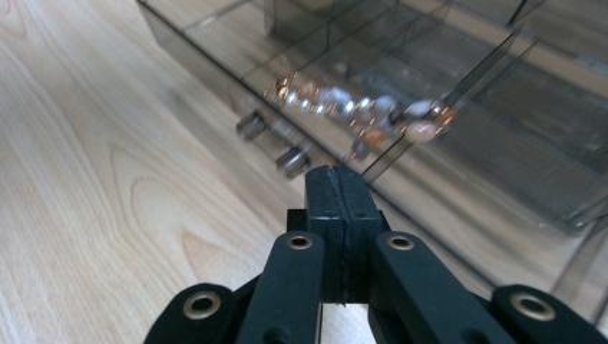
I want to know how far the surface at (453, 222) is from the camera.
a) 15.3 centimeters b) 21.9 centimeters
a
Distance of the surface at (158, 185) from the lens?
a) 15.7 centimeters b) 10.1 centimeters
a
How much is the distance from the surface at (568, 250) to the surface at (142, 313)?
a) 32.1 centimeters b) 11.6 centimeters c) 19.3 centimeters
c
How far away does the surface at (142, 313) sit from the point where this was shot?
a) 12.2 centimeters b) 7.2 centimeters
a
Which has the larger distance to the camera, the surface at (522, 214) or the surface at (559, 156)?
a) the surface at (522, 214) b) the surface at (559, 156)
a
Tell me the distance between the camera and the surface at (304, 20).
a) 20.4 centimeters b) 34.8 centimeters
a
Is it more than 24 centimeters from the camera to the surface at (568, 250)?
a) Yes b) No
b
